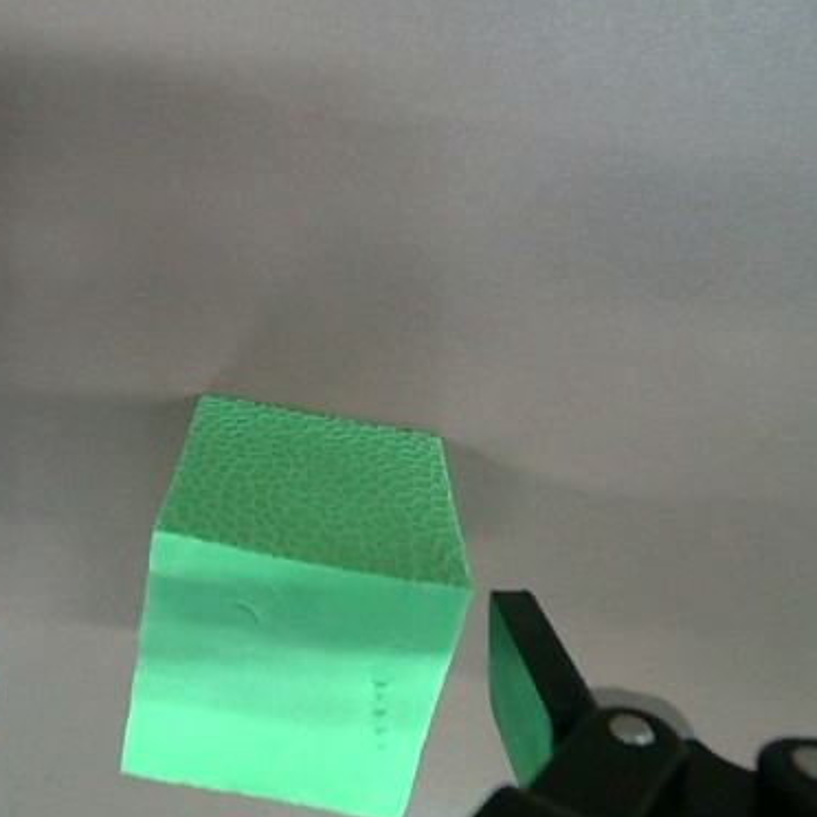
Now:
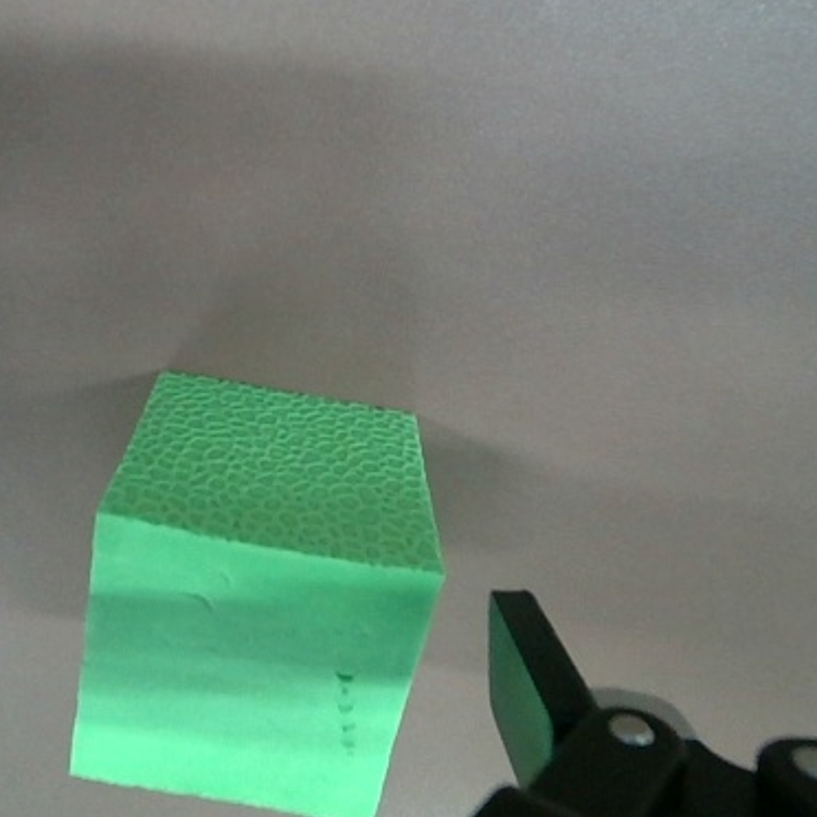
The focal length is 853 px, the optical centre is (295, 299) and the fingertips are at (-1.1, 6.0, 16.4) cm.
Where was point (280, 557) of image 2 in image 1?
[321, 572]
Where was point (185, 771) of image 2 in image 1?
[228, 770]
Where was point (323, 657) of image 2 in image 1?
[359, 665]
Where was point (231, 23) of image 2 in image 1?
[253, 41]
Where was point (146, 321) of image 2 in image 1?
[187, 346]
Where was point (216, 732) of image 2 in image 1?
[258, 733]
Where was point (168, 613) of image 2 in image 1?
[216, 623]
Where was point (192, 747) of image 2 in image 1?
[235, 748]
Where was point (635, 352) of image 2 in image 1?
[647, 376]
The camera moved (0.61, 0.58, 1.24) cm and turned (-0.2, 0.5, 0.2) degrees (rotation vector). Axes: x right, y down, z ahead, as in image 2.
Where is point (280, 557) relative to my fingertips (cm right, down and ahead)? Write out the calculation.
Match in image 1: (321, 572)
Lens distortion: small
With the camera's turn undone = (321, 572) rotated by (0.2, -0.5, -0.2) degrees = (314, 569)
Shift in x = 314 - 280 = 34 px
Pixels from centre = 314 - 295 = 19 px
Depth = (focal length * move right - pixels from centre * move ahead) / shift = (853 * 0.61 - 19 * 1.24) / 34 = (520.33 - 23.56) / 34 = 496.77 / 34 = 14.6 cm
Right of the camera = (x - centre x) * depth / focal length = (280 - 295) * 14.6 / 853 = -0.3 cm
Down from the camera = (y - centre y) * depth / focal length = (557 - 299) * 14.6 / 853 = 4.4 cm
Offset = (right, down, depth) - fingertips = (-0.3, 4.4, 14.6) - (-1.1, 6.0, 16.4) = (0.8, -1.6, -1.8) cm
If I closed now, would that point be between the fingertips? maybe
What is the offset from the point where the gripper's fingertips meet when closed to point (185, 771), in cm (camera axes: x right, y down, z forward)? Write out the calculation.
Match in image 1: (228, 770)
Lens distortion: small
With the camera's turn undone = (228, 770) rotated by (0.2, -0.5, -0.2) degrees = (222, 767)
Shift in x = 222 - 185 = 37 px
Pixels from centre = 222 - 295 = -73 px
Depth = (focal length * move right - pixels from centre * move ahead) / shift = (853 * 0.61 - (-73) * 1.24) / 37 = (520.33 - (-90.52)) / 37 = 610.85 / 37 = 16.5 cm
Right of the camera = (x - centre x) * depth / focal length = (185 - 295) * 16.5 / 853 = -2.1 cm
Down from the camera = (y - centre y) * depth / focal length = (771 - 299) * 16.5 / 853 = 9.1 cm
Offset = (right, down, depth) - fingertips = (-2.1, 9.1, 16.5) - (-1.1, 6.0, 16.4) = (-1.0, 3.1, 0.1) cm
If I closed now, would that point be between the fingertips? no
